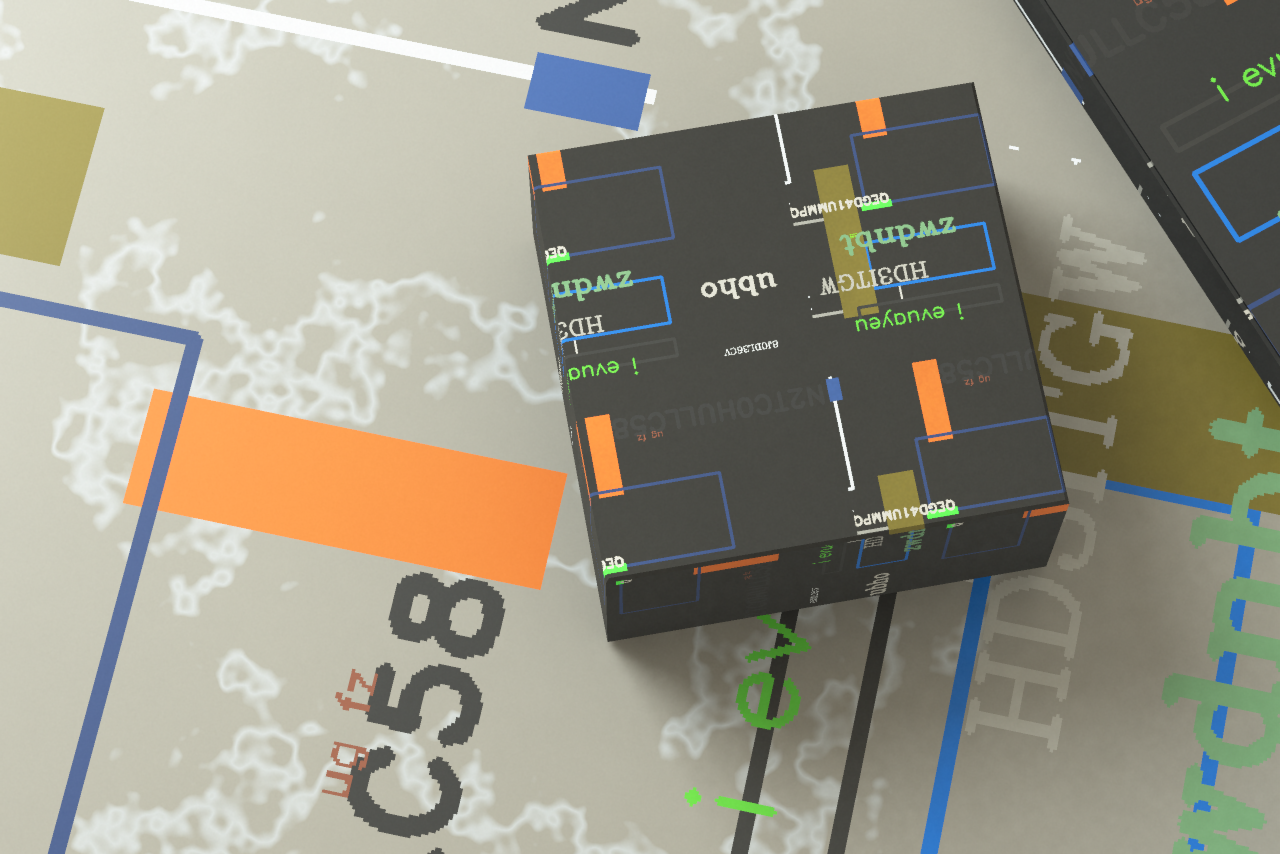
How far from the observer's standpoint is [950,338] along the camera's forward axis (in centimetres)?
79.4

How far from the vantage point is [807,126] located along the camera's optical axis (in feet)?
2.656

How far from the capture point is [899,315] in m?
0.796

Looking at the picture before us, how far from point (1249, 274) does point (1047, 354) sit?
49 millimetres

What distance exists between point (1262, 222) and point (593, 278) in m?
0.156

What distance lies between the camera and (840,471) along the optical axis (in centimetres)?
78.4

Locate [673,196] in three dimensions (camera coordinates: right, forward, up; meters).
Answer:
(0.007, 0.804, 0.050)

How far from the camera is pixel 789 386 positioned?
2.593 feet

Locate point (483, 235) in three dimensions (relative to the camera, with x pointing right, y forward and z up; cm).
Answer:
(-3.6, 85.3, 4.4)

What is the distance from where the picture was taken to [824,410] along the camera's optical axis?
2.587 feet

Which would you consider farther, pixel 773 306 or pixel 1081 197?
pixel 1081 197

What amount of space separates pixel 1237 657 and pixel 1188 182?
0.109m

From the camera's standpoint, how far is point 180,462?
0.836 metres

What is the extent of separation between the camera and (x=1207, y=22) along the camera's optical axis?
33.55 inches

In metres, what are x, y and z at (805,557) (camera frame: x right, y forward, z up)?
(0.035, 0.786, -0.028)

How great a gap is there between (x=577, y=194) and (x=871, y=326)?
0.070 meters

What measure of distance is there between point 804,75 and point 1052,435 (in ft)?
0.412

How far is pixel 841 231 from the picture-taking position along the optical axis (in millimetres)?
802

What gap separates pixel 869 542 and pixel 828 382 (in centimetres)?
3.6
